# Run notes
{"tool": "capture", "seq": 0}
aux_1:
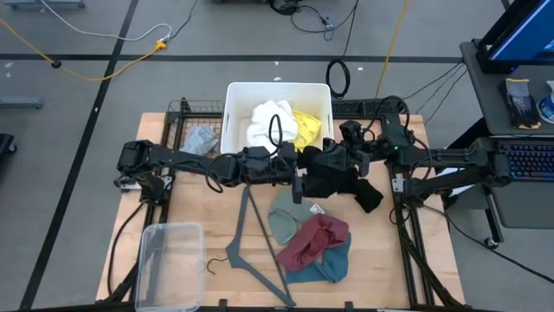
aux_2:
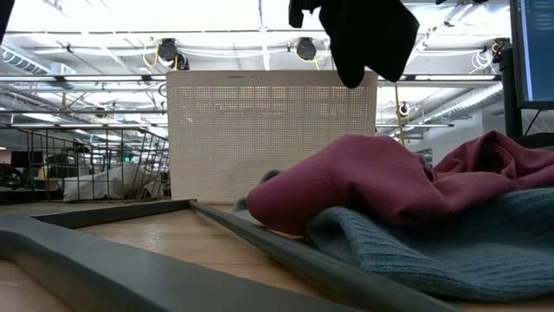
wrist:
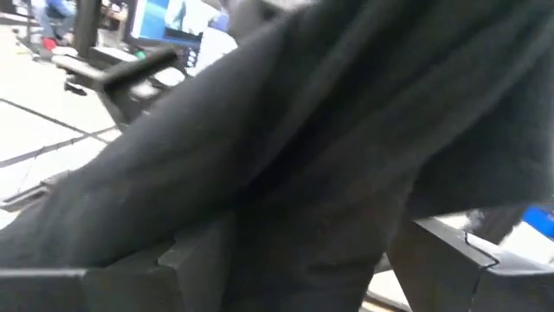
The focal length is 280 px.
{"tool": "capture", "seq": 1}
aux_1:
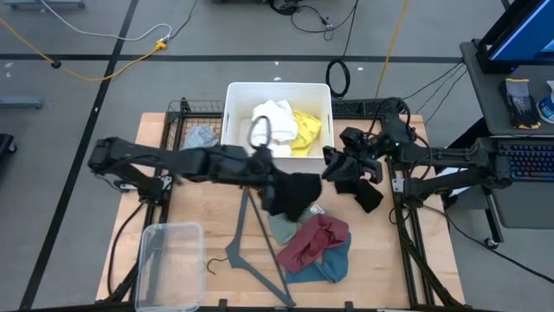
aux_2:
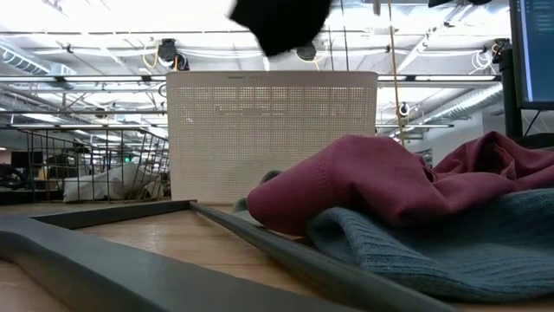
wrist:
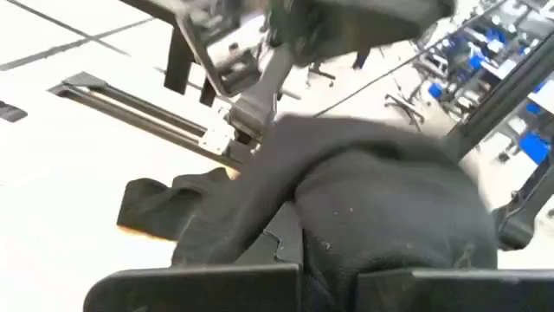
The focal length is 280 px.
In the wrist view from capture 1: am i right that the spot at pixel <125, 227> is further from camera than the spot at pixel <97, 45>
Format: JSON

{"estimate": false}

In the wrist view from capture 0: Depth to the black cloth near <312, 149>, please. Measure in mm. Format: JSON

{"estimate_mm": 76}

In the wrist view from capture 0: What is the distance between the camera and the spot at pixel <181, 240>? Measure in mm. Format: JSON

{"estimate_mm": 71}

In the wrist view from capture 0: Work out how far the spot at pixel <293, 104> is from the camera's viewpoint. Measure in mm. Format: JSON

{"estimate_mm": 69}

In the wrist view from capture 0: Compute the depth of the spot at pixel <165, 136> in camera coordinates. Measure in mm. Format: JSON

{"estimate_mm": 67}

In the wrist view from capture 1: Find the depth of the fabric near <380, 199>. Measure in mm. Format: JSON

{"estimate_mm": 80}

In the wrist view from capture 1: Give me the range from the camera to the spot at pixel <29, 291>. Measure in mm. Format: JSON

{"estimate_mm": 308}

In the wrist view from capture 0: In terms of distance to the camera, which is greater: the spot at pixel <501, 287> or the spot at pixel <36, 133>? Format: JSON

{"estimate": "spot at pixel <36, 133>"}

